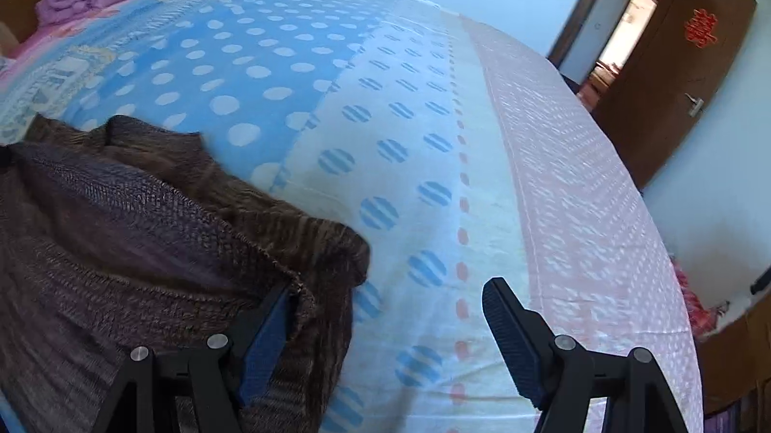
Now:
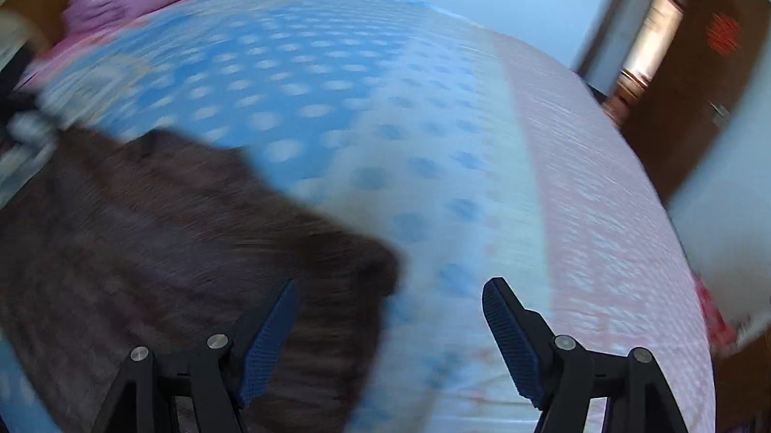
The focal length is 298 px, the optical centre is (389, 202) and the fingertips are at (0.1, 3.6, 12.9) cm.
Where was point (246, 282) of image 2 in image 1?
[207, 274]
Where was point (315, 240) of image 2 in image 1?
[279, 227]
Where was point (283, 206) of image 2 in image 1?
[245, 191]
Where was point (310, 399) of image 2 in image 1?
[278, 401]
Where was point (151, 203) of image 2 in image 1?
[111, 193]
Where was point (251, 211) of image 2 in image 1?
[212, 197]
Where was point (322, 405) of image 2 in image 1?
[291, 409]
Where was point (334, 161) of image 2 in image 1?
[298, 144]
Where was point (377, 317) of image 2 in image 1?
[344, 310]
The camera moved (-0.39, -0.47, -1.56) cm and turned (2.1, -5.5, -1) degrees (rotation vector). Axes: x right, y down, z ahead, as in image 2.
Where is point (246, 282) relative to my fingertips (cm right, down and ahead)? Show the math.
Match in image 1: (207, 274)
Lens distortion: too large to triangulate
Depth by eye ≈ 17.3 cm
Right of the camera ≈ -9.3 cm
Down from the camera ≈ 5.2 cm
From the fingertips = (right, down, depth) − fingertips = (-9.3, 5.2, 17.3) − (0.1, 3.6, 12.9) = (-9.4, 1.6, 4.4) cm
If I closed now, would that point be between the fingertips? no
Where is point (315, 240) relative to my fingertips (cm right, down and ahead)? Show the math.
Match in image 1: (279, 227)
Lens distortion: small
Corrected for the turn = (279, 227) rotated by (-2.1, 5.5, 1) degrees = (310, 235)
Shift in x = 310 − 315 = -5 px, too small to triangulate
Depth by eye ≈ 20.5 cm
Right of the camera ≈ -5.3 cm
Down from the camera ≈ 2.7 cm
From the fingertips = (right, down, depth) − fingertips = (-5.3, 2.7, 20.5) − (0.1, 3.6, 12.9) = (-5.4, -0.9, 7.6) cm
If I closed now, would that point be between the fingertips? no
